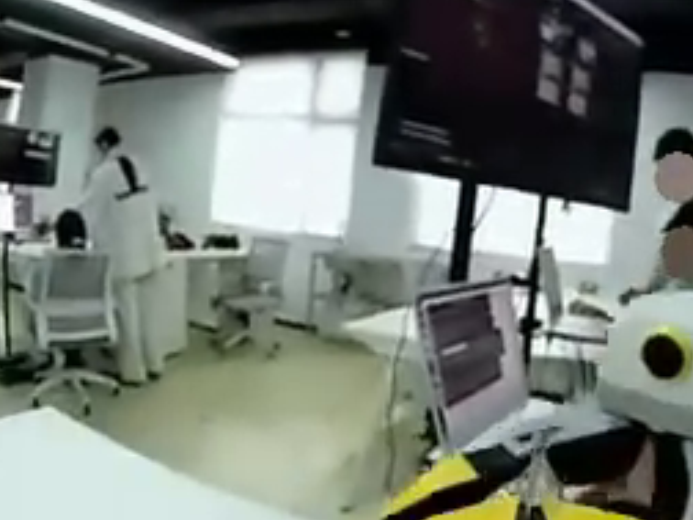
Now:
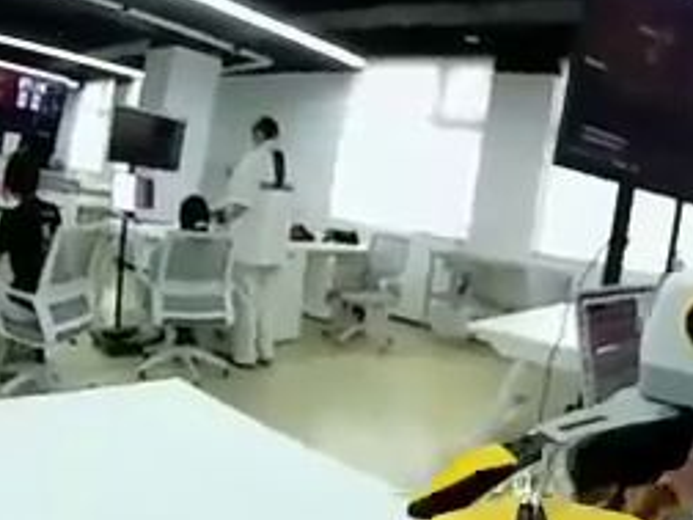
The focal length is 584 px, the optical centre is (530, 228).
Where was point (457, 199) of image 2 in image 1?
[334, 197]
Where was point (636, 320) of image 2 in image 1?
[490, 318]
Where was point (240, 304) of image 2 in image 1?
[122, 320]
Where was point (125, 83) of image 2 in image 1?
[6, 97]
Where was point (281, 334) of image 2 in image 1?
[169, 346]
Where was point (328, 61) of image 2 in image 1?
[202, 63]
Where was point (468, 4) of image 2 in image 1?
out of view
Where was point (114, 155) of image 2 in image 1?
out of view
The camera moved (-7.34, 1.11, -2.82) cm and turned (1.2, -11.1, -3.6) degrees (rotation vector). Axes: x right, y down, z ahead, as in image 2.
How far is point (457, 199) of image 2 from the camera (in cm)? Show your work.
Same point in image 1: (334, 197)
Lens distortion: too large to triangulate
Estimated depth ≈ 530.7 cm
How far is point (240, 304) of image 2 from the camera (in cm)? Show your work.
Same point in image 1: (122, 320)
Lens distortion: too large to triangulate
Estimated depth ≈ 322.8 cm
